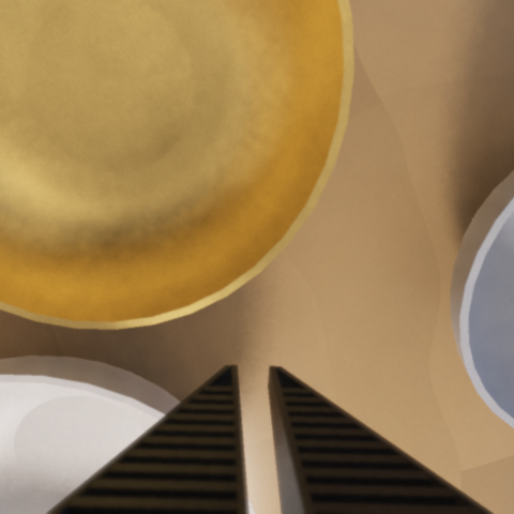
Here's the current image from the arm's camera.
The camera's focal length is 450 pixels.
From the jaws, how far left or right is the bowl at pixel 105,146? -> Left by 2.2 inches.
What's the fingertip-to-target distance if the target is the bowl at pixel 8,435? -> Roughly 6.7 inches.
Are my fingertips within 7.9 inches of the point at 501,306? (yes/no) -> Yes.
